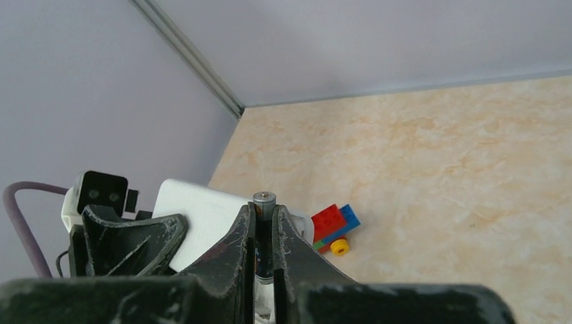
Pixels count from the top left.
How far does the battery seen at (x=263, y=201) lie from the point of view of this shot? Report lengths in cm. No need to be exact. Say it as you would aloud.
Fourteen centimetres.

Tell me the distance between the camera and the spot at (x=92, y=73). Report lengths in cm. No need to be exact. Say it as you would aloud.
Sixty-three centimetres.

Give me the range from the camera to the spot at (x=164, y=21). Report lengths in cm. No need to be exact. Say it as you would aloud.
Seventy-three centimetres.

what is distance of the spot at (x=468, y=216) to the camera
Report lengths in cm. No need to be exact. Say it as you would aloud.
Forty-eight centimetres.

